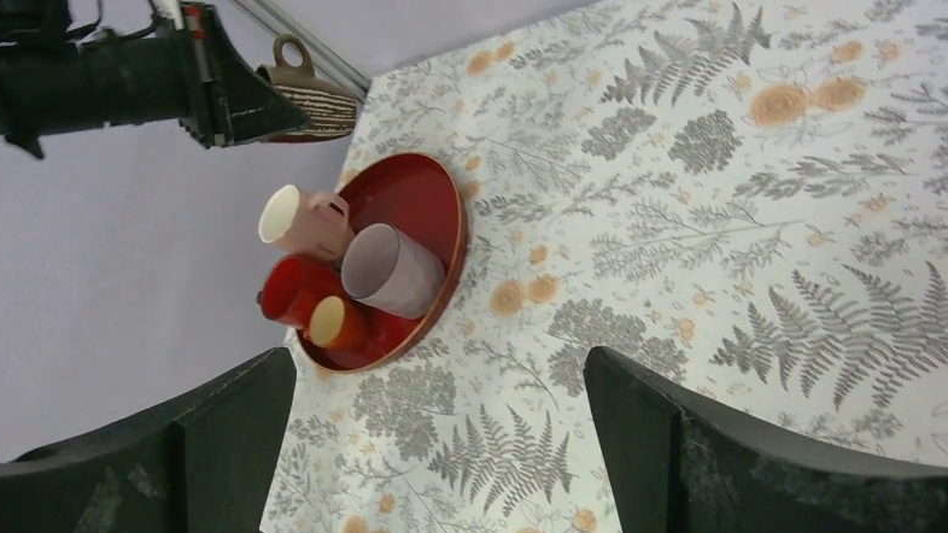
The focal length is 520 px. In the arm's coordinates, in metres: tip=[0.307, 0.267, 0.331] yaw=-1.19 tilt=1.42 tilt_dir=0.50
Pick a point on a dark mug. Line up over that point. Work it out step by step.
Dark mug: pixel (317, 95)
Spot straight below the gripper: (733, 488)
Gap right in the picture ≈ -0.200 m
Gap up in the picture ≈ 0.324 m
Picture right, in the arm's axes = (cos(yaw), sin(yaw)) = (cos(-1.19), sin(-1.19)) = (0.372, -0.928)
Picture up, in the arm's axes = (-sin(yaw), cos(yaw)) = (0.928, 0.372)
Move = gap right · picture right + gap up · picture up = -0.200 · (0.372, -0.928) + 0.324 · (0.928, 0.372) = (0.226, 0.306) m
New position = tip + move = (0.307, 0.267) + (0.226, 0.306) = (0.533, 0.573) m
Distance to move = √(0.226² + 0.306²) = 0.380 m
Lined up to begin with (within 0.02 m)? 0.380 ≥ 0.02, so no
